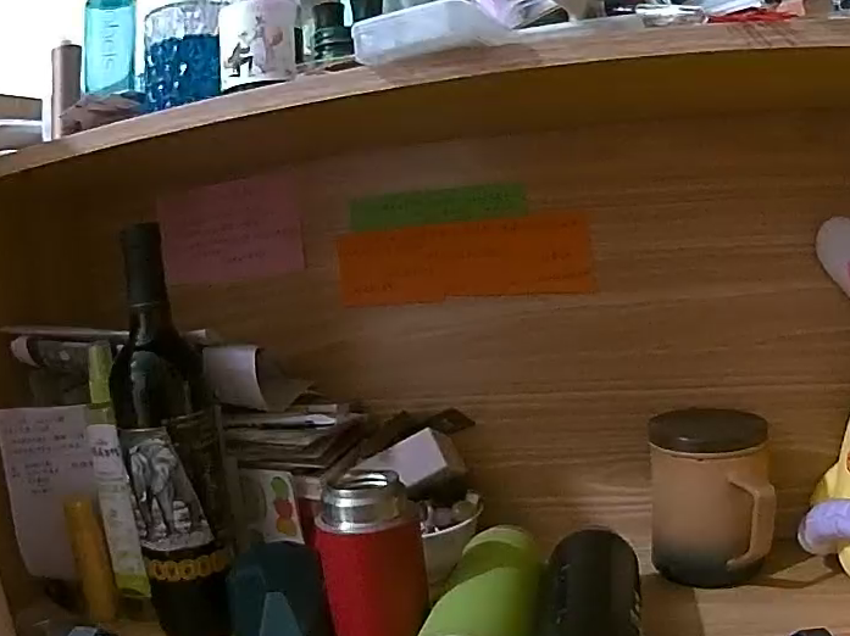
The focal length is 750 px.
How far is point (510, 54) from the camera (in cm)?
34.1
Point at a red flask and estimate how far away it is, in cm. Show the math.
Position in the image: (364, 533)
Opposite edges: (326, 587), (425, 572)
Size in pixels = sqrt((425 - 326)**2 + (587 - 572)**2) = 100 px
True size ~ 5.8 cm
Distance = focal length * true size / size in pixels = 750 * 5.8 / 100 = 43.5 cm
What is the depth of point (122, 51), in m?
0.506
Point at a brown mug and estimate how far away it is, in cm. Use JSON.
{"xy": [709, 456], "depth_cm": 49.2}
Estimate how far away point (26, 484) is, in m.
0.549
